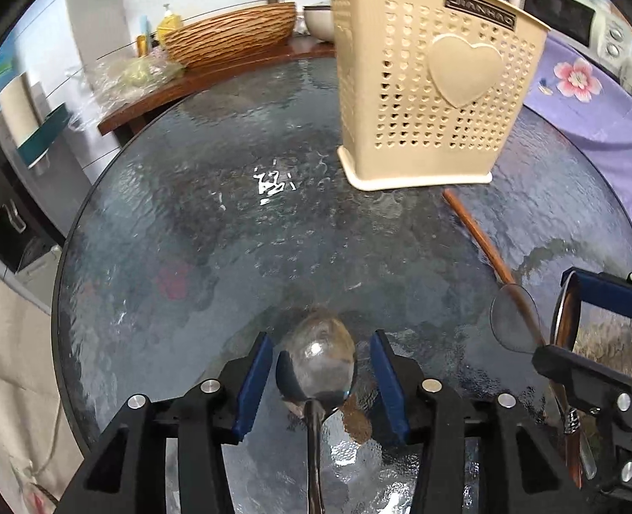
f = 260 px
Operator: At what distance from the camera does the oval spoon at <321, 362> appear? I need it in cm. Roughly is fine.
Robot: About 10 cm.
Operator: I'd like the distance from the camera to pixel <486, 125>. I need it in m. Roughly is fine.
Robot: About 0.14 m.
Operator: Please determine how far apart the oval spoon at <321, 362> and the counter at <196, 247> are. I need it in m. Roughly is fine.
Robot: About 0.12 m.
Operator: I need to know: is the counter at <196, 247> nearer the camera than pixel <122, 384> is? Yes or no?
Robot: No.
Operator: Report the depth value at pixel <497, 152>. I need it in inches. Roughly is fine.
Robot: About 6 in.
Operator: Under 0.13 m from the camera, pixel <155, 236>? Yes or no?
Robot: No.
